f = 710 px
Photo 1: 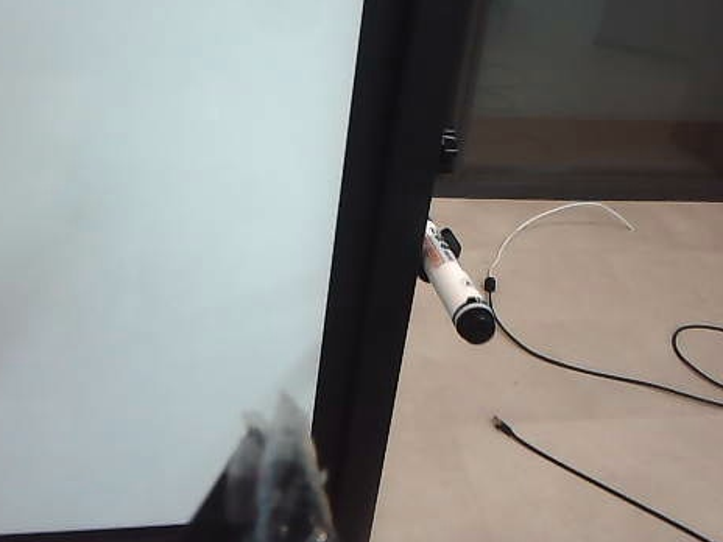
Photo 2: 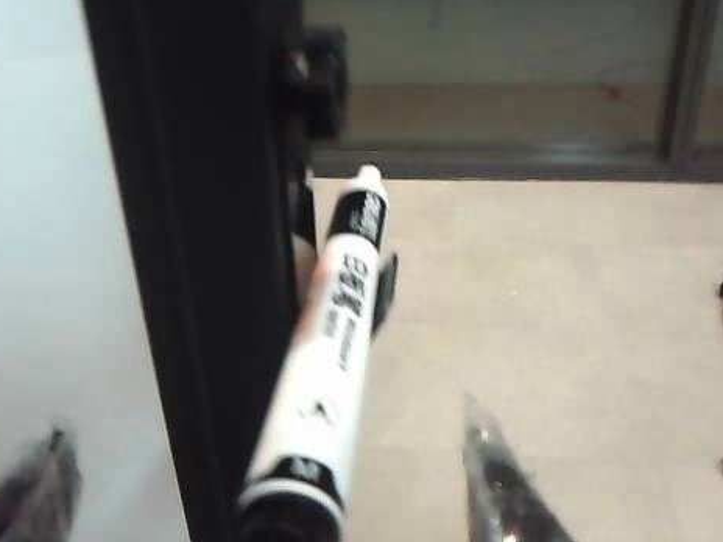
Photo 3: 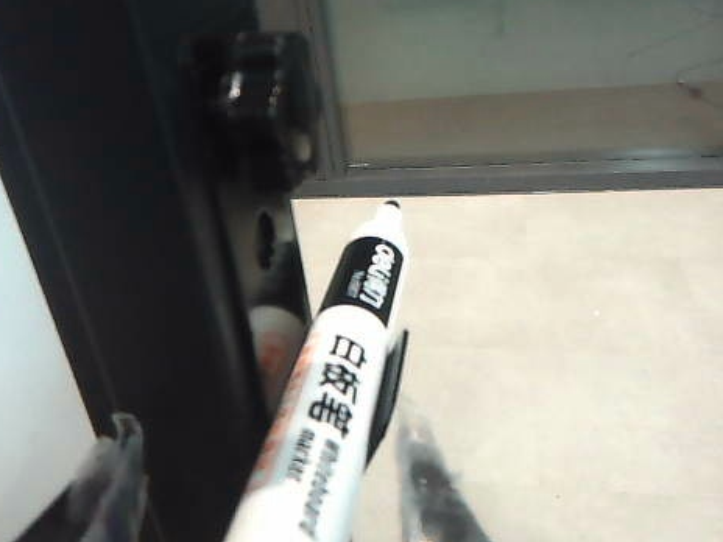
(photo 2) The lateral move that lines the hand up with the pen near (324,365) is 6 mm to the right.
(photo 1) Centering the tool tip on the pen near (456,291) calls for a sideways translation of 53 mm to the right.
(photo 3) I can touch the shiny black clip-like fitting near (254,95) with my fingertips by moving 2 mm to the left, 42 mm up and 19 mm forward.
